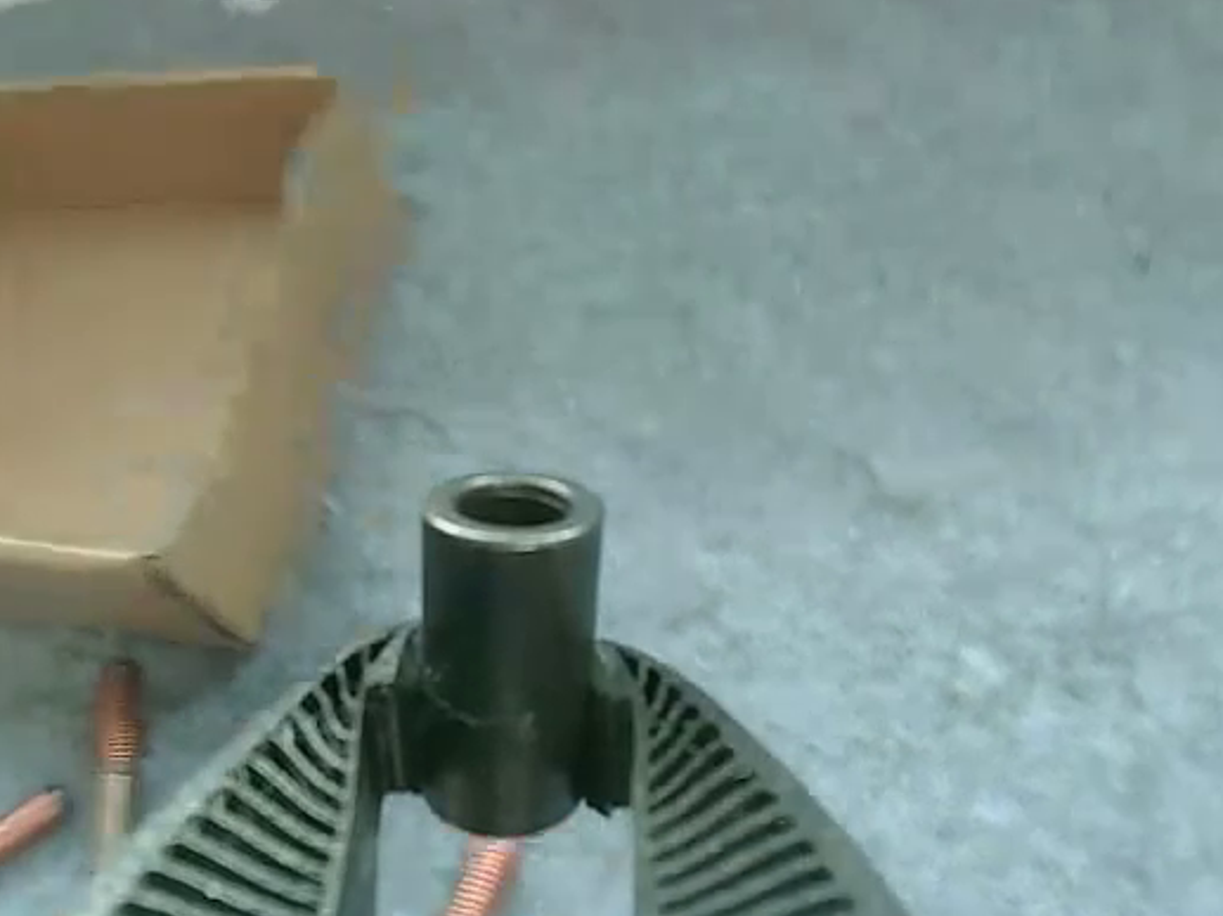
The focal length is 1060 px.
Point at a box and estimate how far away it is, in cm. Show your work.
Location: (79, 342)
Endpoints: (52, 620), (116, 79)
Span in pixels = √((116 - 52)² + (620 - 79)²) = 545 px
Physical span ≈ 15.6 cm
Depth = focal length × physical span / span in pixels = 1060 × 15.6 / 545 = 30.3 cm
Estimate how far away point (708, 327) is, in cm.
28.6
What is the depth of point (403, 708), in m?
0.113
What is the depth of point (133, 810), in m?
0.254
